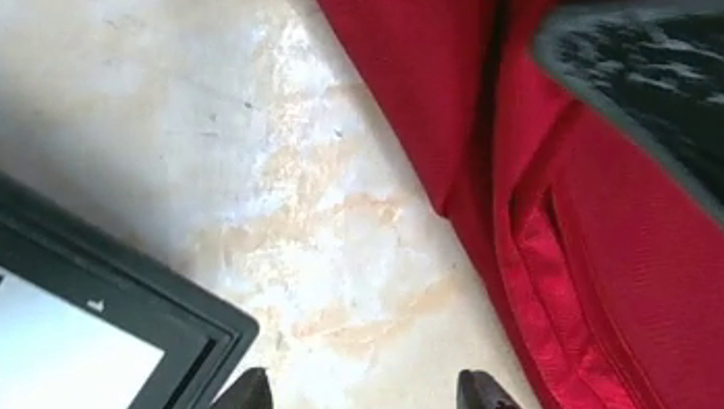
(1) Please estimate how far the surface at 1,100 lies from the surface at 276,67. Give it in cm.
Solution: 5.8 cm.
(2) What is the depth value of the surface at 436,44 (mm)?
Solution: 204 mm.
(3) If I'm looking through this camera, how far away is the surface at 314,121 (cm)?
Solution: 20.8 cm.
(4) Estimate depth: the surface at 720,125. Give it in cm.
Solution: 16.2 cm.
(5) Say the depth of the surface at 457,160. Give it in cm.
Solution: 21.6 cm.
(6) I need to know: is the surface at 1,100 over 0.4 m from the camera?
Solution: No.
